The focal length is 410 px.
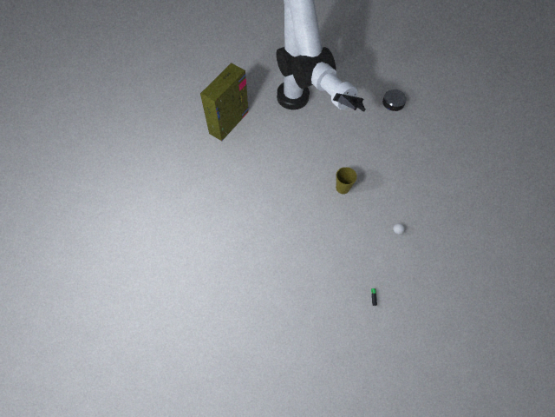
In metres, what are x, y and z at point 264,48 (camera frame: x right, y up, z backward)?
(-0.053, 0.671, -1.719)

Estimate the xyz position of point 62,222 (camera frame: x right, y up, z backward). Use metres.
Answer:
(-0.708, -0.047, -1.347)

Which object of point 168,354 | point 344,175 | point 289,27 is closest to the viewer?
point 168,354

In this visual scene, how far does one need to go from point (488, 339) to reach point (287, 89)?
3.460 feet

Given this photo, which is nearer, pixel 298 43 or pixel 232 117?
pixel 298 43

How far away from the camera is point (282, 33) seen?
176.1cm

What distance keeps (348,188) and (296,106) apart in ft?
1.33

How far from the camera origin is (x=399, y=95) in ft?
5.13

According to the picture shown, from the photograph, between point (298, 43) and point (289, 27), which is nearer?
point (298, 43)

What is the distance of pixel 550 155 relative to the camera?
4.888ft

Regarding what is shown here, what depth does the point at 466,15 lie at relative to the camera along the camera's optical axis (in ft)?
5.99

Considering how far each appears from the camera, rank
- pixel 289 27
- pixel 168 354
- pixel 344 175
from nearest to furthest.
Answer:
pixel 168 354, pixel 289 27, pixel 344 175

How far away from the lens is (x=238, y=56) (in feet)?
5.57

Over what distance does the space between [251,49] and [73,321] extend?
1.22 meters

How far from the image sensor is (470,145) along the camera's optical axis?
150.5 centimetres

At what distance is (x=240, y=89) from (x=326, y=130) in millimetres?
351

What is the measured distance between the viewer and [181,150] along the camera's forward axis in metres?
1.48

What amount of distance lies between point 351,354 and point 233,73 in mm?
958

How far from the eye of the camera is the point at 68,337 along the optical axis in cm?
118.4

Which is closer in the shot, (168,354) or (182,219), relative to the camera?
(168,354)

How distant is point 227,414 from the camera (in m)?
1.10

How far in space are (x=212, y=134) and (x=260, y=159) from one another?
207 millimetres

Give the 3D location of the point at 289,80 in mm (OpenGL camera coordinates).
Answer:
(42, 460, -1473)
